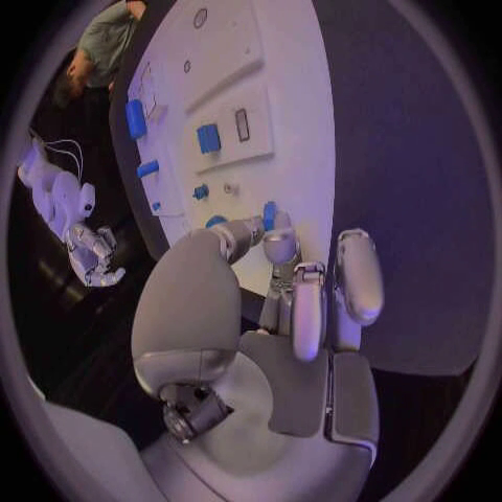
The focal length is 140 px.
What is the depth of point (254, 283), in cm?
22.5
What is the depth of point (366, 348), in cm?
15.8
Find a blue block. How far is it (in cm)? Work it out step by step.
Location: (208, 135)
Edges: (206, 125), (211, 151)
Span in pixels = sqrt((211 - 206)**2 + (151 - 125)**2) = 26 px
Real span ~ 2.3 cm
Depth = focal length * real span / span in pixels = 140 * 2.3 / 26 = 12.4 cm
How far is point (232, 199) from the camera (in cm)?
16.6
